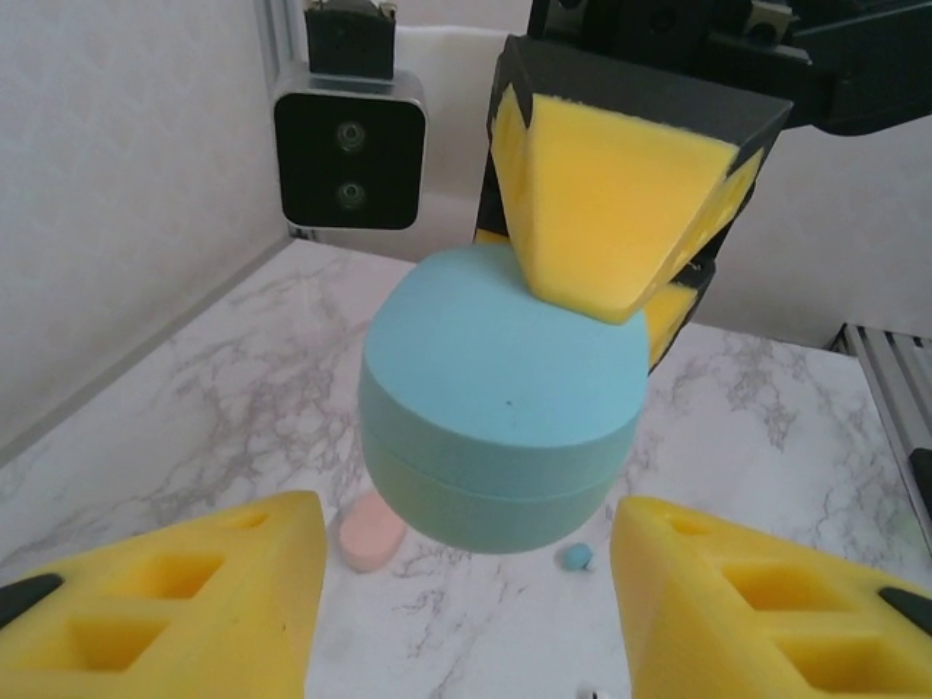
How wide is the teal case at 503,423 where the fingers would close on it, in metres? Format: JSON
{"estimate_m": 0.04}
